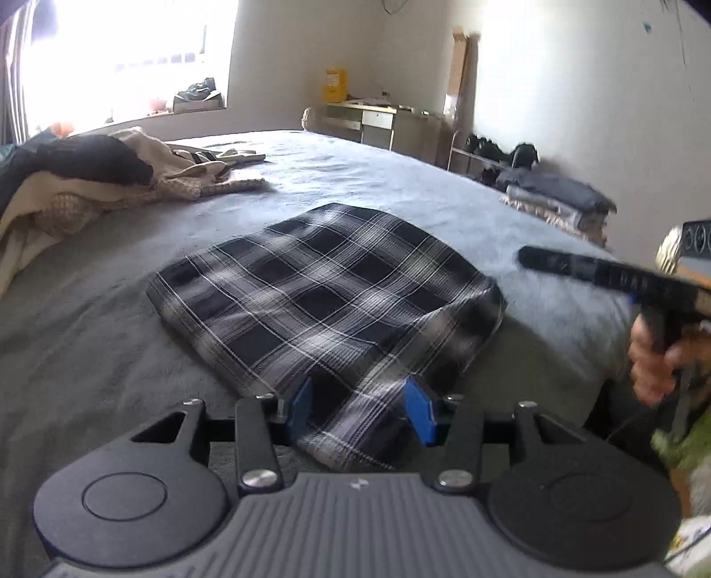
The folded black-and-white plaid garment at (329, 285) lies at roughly 29 cm from the camera.
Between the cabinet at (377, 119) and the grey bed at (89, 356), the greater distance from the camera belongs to the cabinet.
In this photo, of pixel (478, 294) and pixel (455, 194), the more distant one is pixel (455, 194).
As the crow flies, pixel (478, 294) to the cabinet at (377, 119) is 191 cm.
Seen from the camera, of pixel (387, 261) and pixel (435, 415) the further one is pixel (387, 261).
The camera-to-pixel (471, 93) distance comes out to 169 cm.
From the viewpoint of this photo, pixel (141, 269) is 33 cm away.
